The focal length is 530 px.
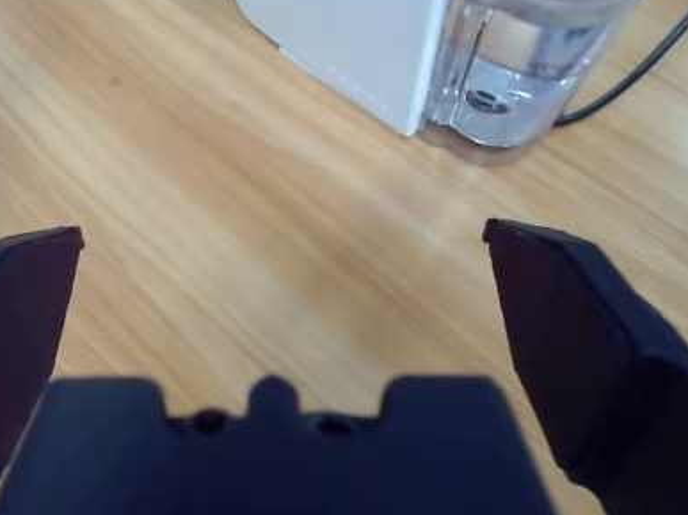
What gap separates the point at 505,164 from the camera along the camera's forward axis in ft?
1.181

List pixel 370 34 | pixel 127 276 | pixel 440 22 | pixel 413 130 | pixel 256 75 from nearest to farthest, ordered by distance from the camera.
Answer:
pixel 440 22
pixel 370 34
pixel 127 276
pixel 413 130
pixel 256 75

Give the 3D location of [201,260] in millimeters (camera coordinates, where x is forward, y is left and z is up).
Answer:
(342, 94, -2)

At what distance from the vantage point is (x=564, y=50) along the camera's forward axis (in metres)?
0.260

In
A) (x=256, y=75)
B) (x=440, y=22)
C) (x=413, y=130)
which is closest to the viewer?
(x=440, y=22)

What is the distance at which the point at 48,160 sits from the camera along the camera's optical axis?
36.9 centimetres

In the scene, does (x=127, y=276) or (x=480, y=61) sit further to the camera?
(x=127, y=276)

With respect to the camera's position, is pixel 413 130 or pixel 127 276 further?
pixel 413 130

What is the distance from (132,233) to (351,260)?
15.1 centimetres

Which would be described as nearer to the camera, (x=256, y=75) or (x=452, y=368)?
(x=452, y=368)

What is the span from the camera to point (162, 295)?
0.334 m

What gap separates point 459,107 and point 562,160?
87 mm

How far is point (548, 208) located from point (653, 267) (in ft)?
0.221

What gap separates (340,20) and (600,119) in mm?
187

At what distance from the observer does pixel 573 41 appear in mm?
254

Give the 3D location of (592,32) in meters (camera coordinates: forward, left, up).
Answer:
(0.251, -0.111, 0.101)

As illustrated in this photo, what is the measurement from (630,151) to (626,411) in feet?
1.085

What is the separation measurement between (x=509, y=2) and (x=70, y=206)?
30.0 centimetres

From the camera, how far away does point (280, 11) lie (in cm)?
36.0

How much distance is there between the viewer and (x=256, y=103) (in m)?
0.383

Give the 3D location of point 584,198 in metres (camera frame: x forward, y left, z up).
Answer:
(0.354, -0.150, 0.038)

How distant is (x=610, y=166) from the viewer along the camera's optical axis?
0.362 m

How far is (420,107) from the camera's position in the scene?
13.35 inches
